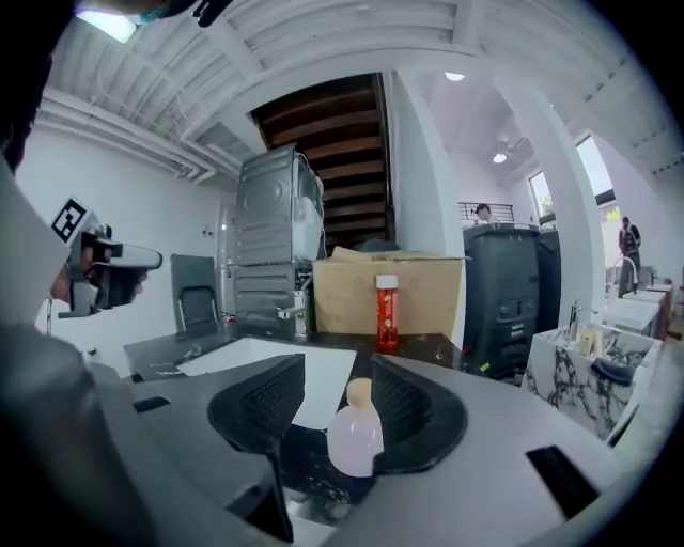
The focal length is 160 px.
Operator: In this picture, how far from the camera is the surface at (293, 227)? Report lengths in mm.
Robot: approx. 923 millimetres
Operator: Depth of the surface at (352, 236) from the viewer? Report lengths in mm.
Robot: approx. 2582 millimetres
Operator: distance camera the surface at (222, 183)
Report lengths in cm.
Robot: approx. 211.9 centimetres
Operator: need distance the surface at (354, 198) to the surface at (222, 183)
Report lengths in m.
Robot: approx. 2.196 metres
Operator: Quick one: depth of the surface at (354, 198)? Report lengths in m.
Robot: approx. 2.026 metres
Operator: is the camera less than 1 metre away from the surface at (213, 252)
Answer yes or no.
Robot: no
